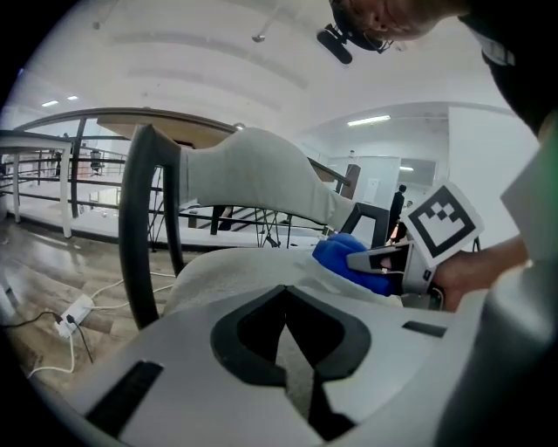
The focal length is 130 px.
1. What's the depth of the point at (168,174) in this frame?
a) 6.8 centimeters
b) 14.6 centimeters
b
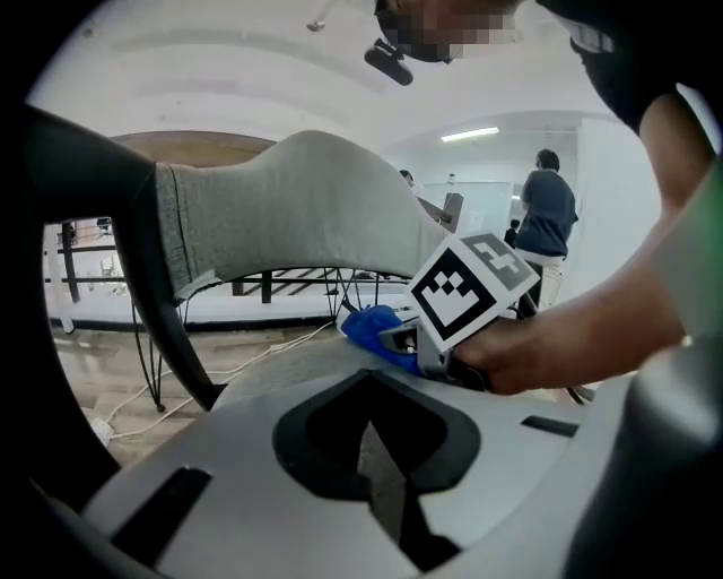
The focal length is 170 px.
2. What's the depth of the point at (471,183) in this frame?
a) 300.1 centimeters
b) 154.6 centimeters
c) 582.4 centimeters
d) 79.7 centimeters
a
